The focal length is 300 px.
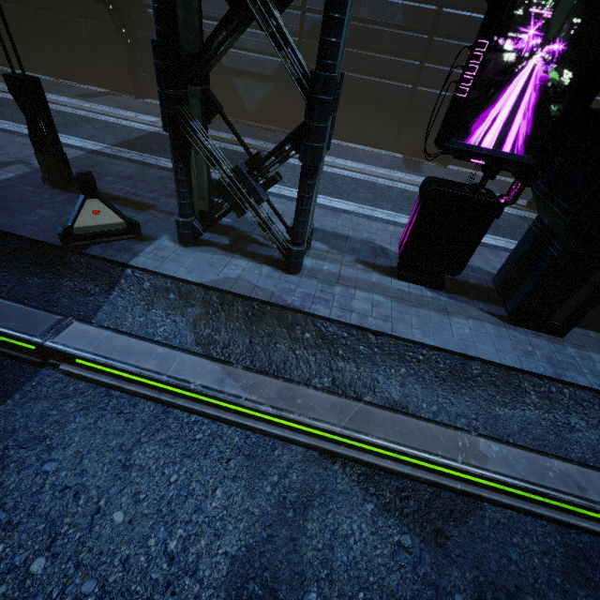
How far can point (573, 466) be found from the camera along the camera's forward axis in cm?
471

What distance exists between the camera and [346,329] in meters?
5.97

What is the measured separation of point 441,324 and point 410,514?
346 cm

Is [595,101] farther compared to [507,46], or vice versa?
[595,101]

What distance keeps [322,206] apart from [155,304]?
6109 millimetres

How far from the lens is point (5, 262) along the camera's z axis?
21.6 ft

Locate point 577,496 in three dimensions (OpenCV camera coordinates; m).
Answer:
(4.03, 2.86, 4.37)

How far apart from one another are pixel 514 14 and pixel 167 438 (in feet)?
27.1

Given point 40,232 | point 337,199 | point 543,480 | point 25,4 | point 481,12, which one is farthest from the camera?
point 25,4

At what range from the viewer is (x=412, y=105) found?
15.3 m

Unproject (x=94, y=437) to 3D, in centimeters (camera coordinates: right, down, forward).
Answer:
(-322, 215, 469)

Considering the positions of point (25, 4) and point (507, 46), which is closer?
point (507, 46)

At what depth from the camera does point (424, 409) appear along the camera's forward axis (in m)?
5.71

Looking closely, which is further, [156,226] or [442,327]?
[156,226]

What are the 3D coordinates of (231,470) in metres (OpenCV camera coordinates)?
(-1.06, 2.62, 4.62)

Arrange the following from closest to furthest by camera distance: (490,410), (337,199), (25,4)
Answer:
(490,410), (337,199), (25,4)

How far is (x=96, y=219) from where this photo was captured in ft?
21.6

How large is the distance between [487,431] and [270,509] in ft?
13.6

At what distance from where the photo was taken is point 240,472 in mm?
4613

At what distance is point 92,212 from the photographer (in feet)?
21.5

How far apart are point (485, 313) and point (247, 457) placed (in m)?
5.84

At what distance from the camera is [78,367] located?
5312mm

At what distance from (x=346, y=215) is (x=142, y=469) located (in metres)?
8.33
